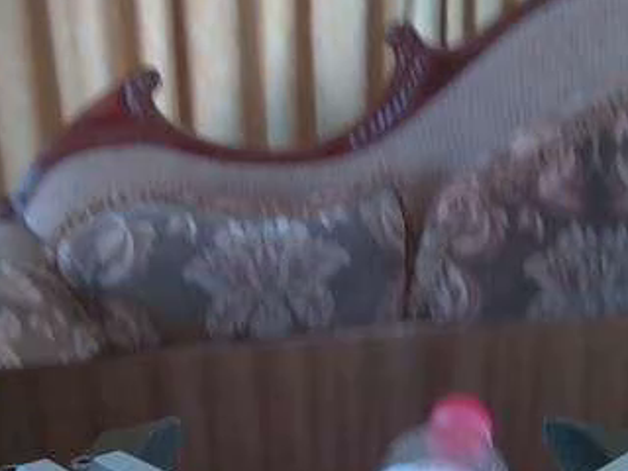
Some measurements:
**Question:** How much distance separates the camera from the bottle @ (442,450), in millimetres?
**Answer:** 341 millimetres

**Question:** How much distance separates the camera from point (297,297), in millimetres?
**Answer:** 1490 millimetres

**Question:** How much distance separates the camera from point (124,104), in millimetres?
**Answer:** 1650 millimetres

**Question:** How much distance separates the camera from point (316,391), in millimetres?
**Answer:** 502 millimetres

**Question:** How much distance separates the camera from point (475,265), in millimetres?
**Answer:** 1513 millimetres

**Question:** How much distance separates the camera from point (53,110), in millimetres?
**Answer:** 2150 millimetres

